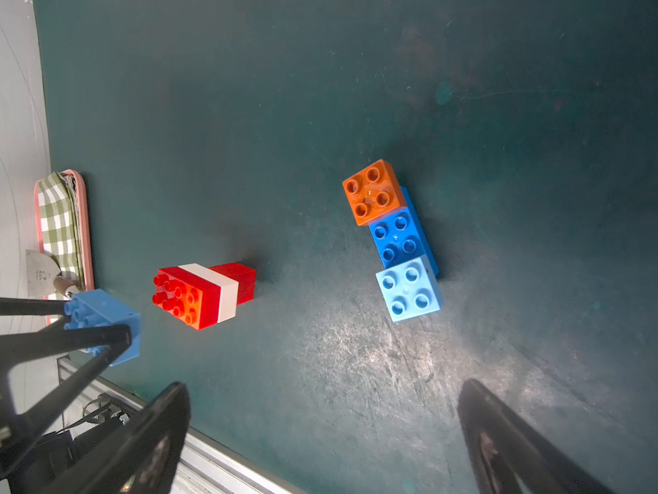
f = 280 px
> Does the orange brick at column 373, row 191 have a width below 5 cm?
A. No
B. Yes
B
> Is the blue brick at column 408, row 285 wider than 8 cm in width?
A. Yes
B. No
B
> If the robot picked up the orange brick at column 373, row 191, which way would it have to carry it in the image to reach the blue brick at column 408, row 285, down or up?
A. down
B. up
A
